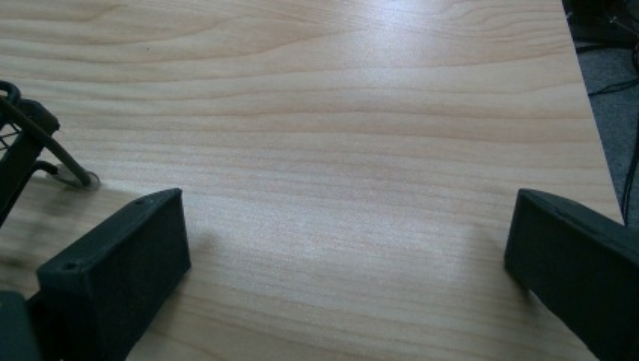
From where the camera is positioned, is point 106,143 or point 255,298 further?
point 106,143

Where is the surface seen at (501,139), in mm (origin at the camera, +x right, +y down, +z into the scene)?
(64, -14, 115)

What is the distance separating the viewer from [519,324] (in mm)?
89

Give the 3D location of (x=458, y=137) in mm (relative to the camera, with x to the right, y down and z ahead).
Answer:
(49, -15, 115)

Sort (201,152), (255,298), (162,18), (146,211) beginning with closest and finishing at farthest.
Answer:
(146,211), (255,298), (201,152), (162,18)

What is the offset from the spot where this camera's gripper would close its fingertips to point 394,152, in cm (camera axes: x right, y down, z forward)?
(1.7, -1.6, 0.1)

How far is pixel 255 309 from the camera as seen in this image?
0.092 metres

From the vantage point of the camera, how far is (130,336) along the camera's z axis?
0.063 metres

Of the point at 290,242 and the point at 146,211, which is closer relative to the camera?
the point at 146,211

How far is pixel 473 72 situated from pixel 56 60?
17.1cm

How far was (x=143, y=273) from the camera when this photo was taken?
0.067m

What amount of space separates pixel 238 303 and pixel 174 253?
26mm

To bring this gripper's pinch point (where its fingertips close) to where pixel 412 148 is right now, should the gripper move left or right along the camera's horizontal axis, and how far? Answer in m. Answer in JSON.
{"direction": "right", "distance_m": 0.024}

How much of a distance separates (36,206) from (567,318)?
0.151m

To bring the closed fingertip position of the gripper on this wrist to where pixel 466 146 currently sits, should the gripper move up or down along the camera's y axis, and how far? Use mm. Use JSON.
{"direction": "up", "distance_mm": 18}

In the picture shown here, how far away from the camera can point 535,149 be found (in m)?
0.113

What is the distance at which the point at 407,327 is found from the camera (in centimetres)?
8.9

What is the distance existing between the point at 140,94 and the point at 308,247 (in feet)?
0.294

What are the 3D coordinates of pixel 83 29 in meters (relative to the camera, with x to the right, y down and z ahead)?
(-0.103, -0.066, 0.142)

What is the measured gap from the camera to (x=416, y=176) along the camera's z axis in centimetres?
10.9

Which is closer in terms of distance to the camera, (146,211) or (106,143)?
(146,211)

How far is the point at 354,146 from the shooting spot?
115 millimetres

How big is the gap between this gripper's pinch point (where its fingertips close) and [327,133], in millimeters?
25

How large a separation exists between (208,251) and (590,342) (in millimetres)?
94

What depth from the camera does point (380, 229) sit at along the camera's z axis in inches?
3.99

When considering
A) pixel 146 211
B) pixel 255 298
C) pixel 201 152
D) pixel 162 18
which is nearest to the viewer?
pixel 146 211

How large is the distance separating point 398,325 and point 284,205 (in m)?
0.049
